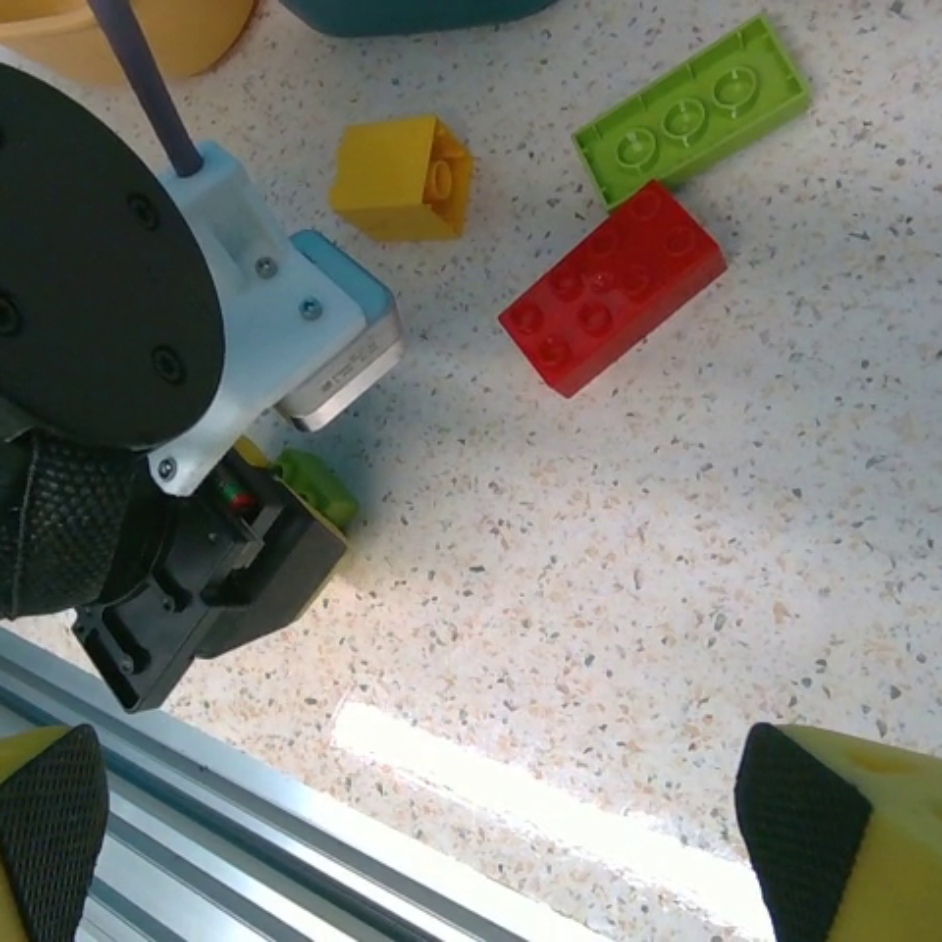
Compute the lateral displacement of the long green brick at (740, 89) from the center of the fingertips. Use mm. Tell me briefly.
Just about 99 millimeters to the right.
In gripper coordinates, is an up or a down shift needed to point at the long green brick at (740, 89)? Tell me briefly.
Go up.
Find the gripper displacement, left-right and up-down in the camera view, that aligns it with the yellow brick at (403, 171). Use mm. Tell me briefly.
Move 4 millimeters to the left and 50 millimeters up.
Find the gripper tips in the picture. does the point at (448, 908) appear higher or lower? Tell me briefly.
In the picture, the point at (448, 908) appears lower than the gripper tips.
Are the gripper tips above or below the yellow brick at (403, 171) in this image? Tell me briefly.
In the image, the gripper tips are below the yellow brick at (403, 171).
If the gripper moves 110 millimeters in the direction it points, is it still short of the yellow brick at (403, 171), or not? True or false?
true
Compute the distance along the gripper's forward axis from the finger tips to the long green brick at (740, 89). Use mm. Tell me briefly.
193 millimeters in the pointing direction.
